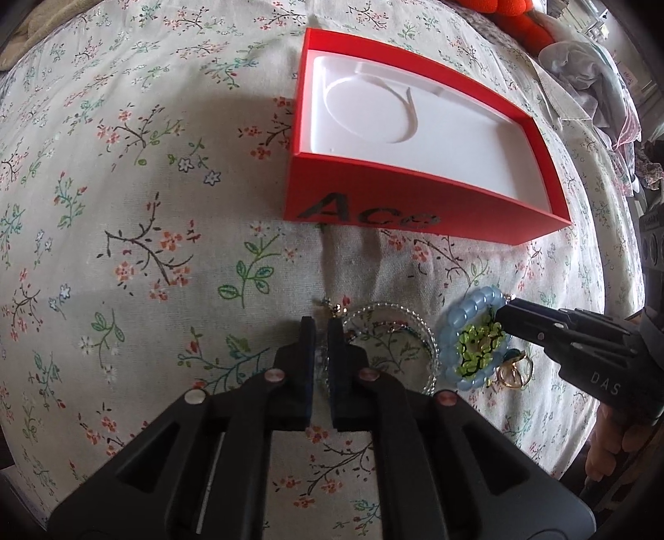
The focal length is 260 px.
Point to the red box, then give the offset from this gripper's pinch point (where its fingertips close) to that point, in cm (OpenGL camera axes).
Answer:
[419, 216], offset (4.8, 5.6, 1.5)

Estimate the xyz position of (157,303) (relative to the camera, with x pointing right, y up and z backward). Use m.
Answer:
(-0.078, -0.020, -0.103)

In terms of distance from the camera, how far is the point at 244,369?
0.108 metres

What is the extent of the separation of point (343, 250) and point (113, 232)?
124mm

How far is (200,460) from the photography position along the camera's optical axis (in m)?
0.047

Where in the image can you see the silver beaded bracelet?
(390, 327)

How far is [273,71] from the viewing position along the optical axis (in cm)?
14.2

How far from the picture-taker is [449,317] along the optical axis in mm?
127

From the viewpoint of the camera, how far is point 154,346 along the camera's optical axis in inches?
3.92

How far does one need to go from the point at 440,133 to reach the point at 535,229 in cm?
8.5

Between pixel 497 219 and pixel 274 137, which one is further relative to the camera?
pixel 274 137

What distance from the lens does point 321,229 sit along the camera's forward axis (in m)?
0.132

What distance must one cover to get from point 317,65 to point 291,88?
49 mm

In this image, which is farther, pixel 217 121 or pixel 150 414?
pixel 217 121

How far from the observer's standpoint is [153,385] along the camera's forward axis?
96 mm

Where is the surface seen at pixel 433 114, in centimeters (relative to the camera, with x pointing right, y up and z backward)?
(6.5, 8.5, -11.9)

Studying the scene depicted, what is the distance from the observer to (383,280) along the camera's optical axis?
130mm

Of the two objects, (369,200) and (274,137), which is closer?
(369,200)

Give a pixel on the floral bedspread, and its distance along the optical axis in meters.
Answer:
[145, 249], 0.106 meters

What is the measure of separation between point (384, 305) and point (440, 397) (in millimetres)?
67
